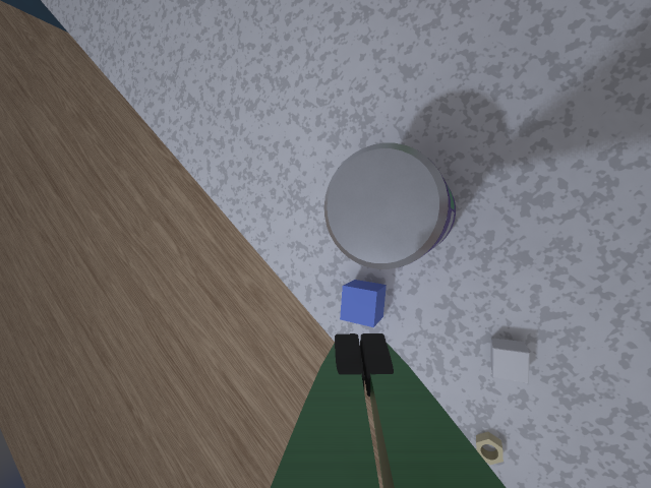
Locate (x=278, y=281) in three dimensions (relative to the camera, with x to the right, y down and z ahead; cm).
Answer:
(-23.5, 18.4, 148.6)

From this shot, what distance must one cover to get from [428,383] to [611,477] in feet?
0.45

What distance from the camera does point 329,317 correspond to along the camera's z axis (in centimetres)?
31.5

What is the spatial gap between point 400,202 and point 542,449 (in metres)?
0.24

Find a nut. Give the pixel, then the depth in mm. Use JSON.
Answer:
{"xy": [492, 441], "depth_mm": 246}

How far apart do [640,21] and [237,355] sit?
1762mm

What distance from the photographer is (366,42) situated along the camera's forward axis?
0.28m

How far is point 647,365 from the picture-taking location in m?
0.21

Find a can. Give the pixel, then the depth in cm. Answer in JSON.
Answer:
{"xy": [388, 206], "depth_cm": 17.0}

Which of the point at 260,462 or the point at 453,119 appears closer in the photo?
the point at 453,119

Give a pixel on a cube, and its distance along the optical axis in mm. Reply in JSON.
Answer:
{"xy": [362, 302], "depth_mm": 264}

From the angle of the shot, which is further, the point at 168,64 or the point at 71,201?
the point at 71,201

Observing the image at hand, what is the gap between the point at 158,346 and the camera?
75.71 inches

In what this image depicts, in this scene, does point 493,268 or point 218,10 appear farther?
point 218,10

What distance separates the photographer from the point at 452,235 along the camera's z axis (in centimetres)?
25.8

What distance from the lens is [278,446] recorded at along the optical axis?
1553 millimetres

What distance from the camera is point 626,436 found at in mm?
217

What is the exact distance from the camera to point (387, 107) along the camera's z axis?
0.903 feet

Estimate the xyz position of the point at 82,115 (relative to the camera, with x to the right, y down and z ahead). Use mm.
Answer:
(-1720, -912, 2121)

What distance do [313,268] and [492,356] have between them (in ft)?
0.58
